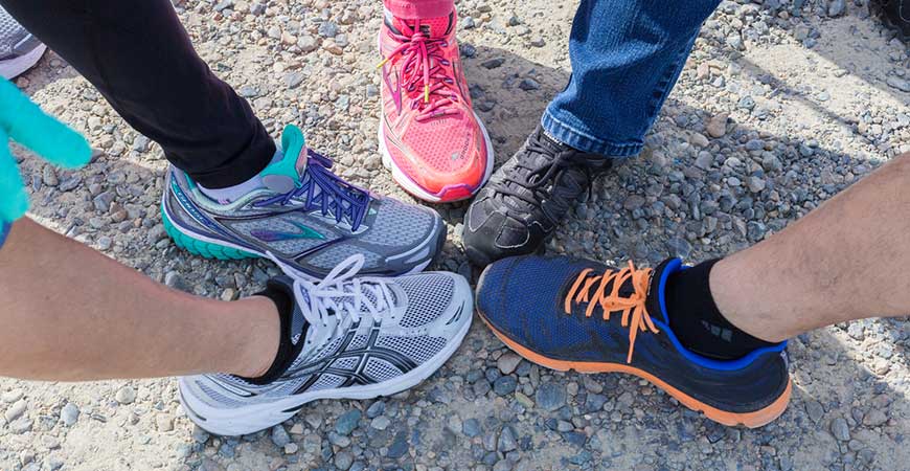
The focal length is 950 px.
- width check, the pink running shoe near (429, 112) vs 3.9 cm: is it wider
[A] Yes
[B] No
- A
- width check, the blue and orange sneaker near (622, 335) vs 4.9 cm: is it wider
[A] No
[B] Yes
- B
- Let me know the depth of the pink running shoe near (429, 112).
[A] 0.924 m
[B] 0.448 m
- A
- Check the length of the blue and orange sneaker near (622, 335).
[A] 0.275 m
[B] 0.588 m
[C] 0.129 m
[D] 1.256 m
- A
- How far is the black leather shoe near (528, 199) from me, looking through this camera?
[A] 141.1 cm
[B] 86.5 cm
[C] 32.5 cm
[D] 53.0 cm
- B
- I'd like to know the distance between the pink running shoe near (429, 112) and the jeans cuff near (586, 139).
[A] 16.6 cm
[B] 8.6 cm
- A
